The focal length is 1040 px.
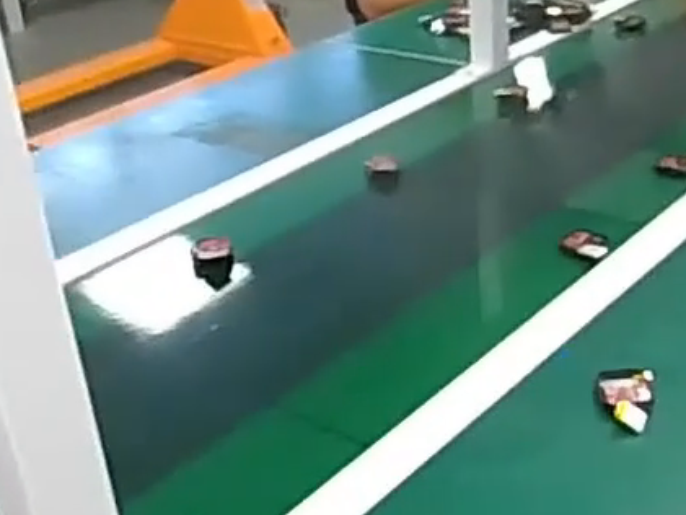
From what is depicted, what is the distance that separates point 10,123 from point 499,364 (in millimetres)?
462

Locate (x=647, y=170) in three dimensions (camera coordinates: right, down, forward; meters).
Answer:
(0.313, -0.089, 1.056)

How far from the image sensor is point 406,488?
2.230 ft

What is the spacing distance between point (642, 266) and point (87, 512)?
0.529 metres

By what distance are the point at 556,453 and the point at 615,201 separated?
456 mm

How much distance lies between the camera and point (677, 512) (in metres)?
0.647

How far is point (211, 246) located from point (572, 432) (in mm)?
423

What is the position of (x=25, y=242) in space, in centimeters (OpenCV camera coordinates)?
(-13.0, -0.6, 43.3)

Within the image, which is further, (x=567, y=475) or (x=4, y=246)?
(x=567, y=475)

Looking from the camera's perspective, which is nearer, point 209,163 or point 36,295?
point 36,295

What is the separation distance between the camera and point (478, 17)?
4.384ft

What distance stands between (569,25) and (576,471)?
3.138 feet

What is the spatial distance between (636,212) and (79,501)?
0.735 metres

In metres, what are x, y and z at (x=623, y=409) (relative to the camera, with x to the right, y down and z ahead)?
(0.191, 0.104, 0.705)

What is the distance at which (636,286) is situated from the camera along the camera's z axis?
2.752 ft

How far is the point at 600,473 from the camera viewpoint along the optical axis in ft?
2.219

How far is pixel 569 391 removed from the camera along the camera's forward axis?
738 millimetres

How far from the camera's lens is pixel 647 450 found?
2.274 ft

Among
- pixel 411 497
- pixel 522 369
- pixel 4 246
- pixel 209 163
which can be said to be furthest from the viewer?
pixel 209 163

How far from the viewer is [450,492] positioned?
2.190 ft

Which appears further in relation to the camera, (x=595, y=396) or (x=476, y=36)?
(x=476, y=36)

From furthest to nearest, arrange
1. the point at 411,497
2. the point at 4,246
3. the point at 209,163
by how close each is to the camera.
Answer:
1. the point at 209,163
2. the point at 411,497
3. the point at 4,246

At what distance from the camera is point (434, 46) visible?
4.992 feet
